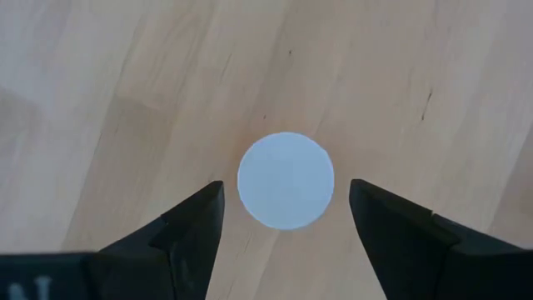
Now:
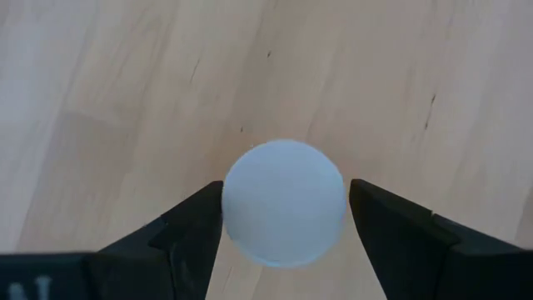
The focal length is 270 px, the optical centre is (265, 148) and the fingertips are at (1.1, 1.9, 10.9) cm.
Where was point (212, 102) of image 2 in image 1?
[239, 96]
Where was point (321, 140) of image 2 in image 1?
[329, 131]
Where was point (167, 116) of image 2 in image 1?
[201, 107]
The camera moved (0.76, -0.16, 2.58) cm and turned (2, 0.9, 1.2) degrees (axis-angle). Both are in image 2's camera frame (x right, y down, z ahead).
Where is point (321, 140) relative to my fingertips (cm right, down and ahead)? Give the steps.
In image 1: (329, 131)
Lens distortion: small
Without the rotation = (329, 131) rotated by (-2, -0.9, -1.2) degrees = (324, 139)
Disparity in x = 324 − 321 = 3 px, too small to triangulate
Depth by eye ≈ 14.6 cm
Right of the camera = (x − centre x) × depth / focal length = (321 − 265) × 14.6 / 270 = 3.0 cm
Down from the camera = (y − centre y) × depth / focal length = (140 − 148) × 14.6 / 270 = -0.4 cm
Offset = (right, down, depth) − fingertips = (3.0, -0.4, 14.6) − (1.1, 1.9, 10.9) = (1.9, -2.3, 3.7) cm
Between the fingers? no
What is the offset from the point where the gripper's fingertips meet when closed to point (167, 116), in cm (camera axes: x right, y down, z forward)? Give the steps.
In image 1: (201, 107)
Lens distortion: small
Without the rotation = (201, 107) rotated by (-2, -0.9, -1.2) degrees = (196, 118)
Disparity in x = 196 − 167 = 29 px
Pixels from centre = 196 − 265 = -69 px
Depth = (focal length × move right − pixels from centre × move ahead) / disparity = (270 × 0.76 − (-69) × 2.58) / 29 = (205.2 − (-178.02)) / 29 = 383.22 / 29 = 13.2 cm
Right of the camera = (x − centre x) × depth / focal length = (167 − 265) × 13.2 / 270 = -4.8 cm
Down from the camera = (y − centre y) × depth / focal length = (116 − 148) × 13.2 / 270 = -1.6 cm
Offset = (right, down, depth) − fingertips = (-4.8, -1.6, 13.2) − (1.1, 1.9, 10.9) = (-5.9, -3.5, 2.3) cm
Between the fingers? no
